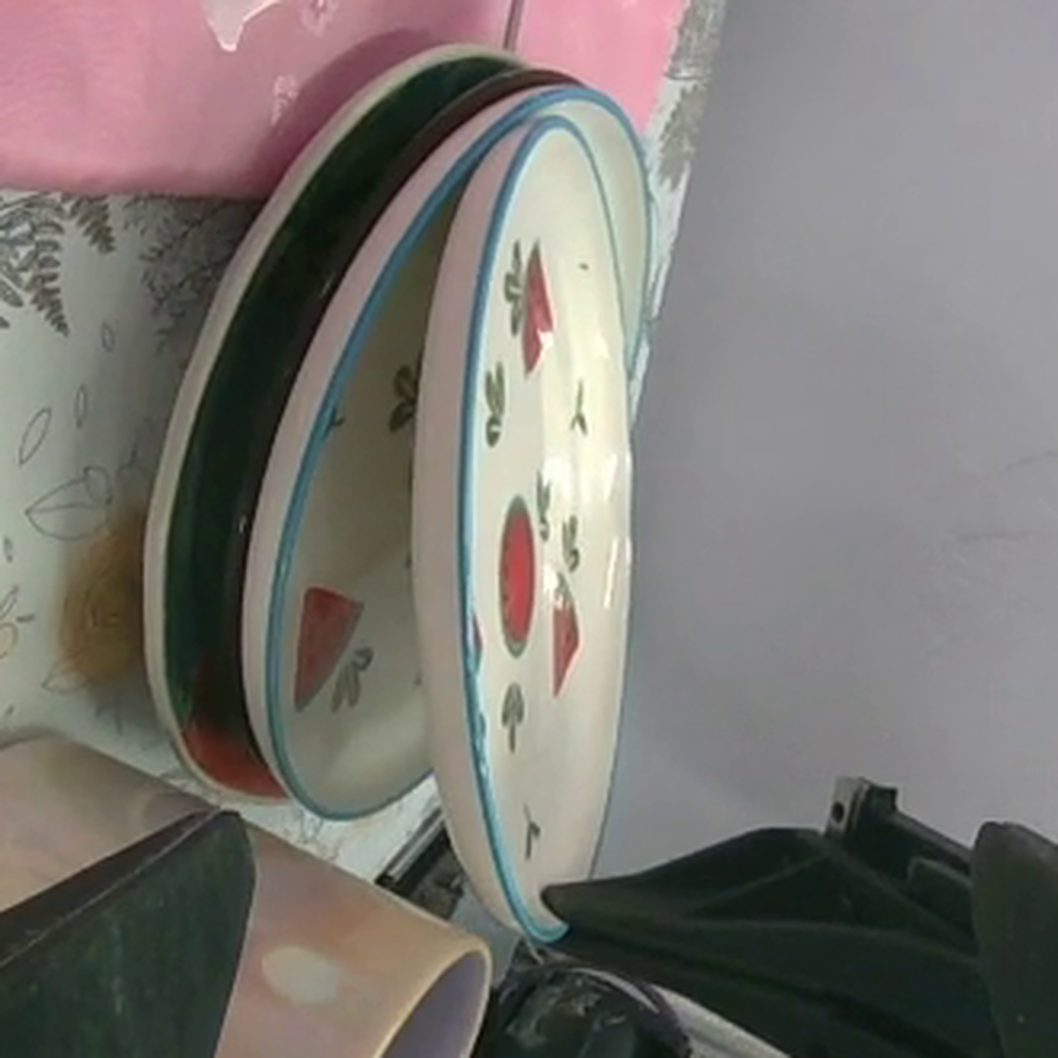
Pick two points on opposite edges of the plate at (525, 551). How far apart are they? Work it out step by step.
True span ≈ 17.9 cm
Edge pixels: (522, 132), (522, 928)
Span in pixels = 928 - 132 = 796 px
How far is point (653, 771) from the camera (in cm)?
81.3
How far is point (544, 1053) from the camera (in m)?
0.524
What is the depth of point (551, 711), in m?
0.355
